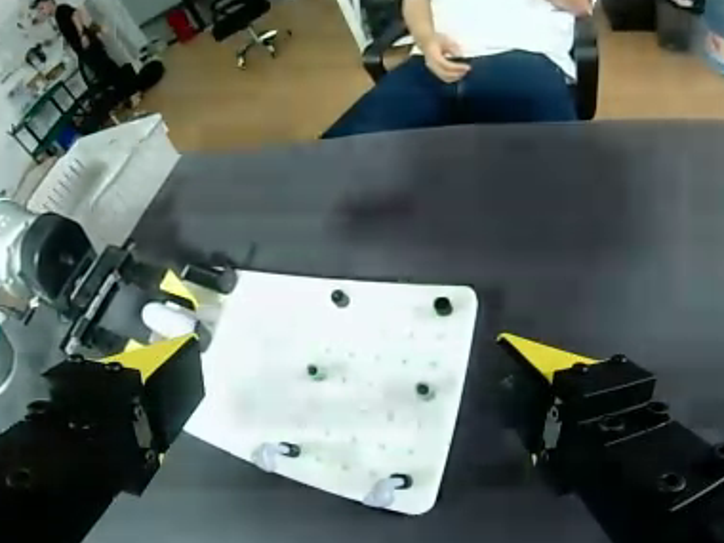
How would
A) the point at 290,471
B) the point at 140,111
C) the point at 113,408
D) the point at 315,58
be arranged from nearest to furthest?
the point at 113,408, the point at 290,471, the point at 315,58, the point at 140,111

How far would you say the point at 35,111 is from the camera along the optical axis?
2.598m

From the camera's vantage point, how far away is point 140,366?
0.271 feet

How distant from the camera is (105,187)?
454 mm

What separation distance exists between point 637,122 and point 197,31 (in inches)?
192.84

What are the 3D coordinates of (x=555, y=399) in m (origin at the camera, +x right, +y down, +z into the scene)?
(0.038, 0.027, 0.072)

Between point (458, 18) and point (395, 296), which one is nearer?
point (395, 296)

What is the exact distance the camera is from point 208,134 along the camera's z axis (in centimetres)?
222.0

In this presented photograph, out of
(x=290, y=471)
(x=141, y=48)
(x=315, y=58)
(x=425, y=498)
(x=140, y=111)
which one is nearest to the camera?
(x=425, y=498)

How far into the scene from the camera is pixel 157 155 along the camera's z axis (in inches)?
20.90

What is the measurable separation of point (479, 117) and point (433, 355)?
25.41 inches

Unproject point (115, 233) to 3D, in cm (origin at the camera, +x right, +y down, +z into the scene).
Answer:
(-34.2, -4.0, 48.6)

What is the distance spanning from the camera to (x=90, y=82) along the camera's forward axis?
2837 millimetres

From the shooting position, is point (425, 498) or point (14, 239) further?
point (14, 239)

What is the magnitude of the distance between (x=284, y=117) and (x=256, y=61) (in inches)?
39.75

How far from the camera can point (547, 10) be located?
0.715 m

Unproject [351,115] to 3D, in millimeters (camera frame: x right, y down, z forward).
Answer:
(-23, -342, 841)

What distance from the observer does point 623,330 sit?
223mm

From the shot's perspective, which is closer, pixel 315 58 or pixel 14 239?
pixel 14 239

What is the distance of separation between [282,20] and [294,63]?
1086 millimetres

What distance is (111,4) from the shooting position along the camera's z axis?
3.283m

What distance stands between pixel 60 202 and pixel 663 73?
2058 mm

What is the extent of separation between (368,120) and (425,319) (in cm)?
63.9
